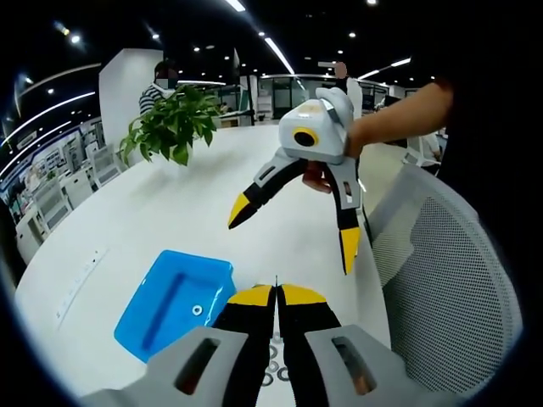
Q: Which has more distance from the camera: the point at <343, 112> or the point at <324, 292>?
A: The point at <324, 292>
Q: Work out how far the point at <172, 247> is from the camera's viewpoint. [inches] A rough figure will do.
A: 12 in
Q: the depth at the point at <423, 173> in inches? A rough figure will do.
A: 9 in
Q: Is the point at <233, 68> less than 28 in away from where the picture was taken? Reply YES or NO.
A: NO
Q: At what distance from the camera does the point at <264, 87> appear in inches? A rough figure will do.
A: 200 in
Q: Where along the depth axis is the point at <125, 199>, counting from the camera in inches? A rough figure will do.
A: 19 in
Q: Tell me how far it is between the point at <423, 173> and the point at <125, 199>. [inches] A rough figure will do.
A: 34 in
